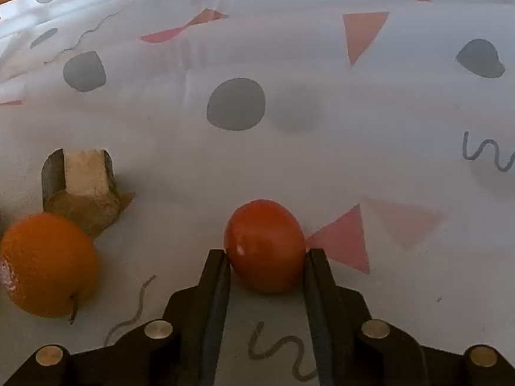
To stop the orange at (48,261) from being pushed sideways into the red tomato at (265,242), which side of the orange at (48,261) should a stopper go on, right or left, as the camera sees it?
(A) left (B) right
(B)
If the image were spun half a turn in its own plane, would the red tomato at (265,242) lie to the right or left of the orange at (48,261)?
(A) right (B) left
(B)
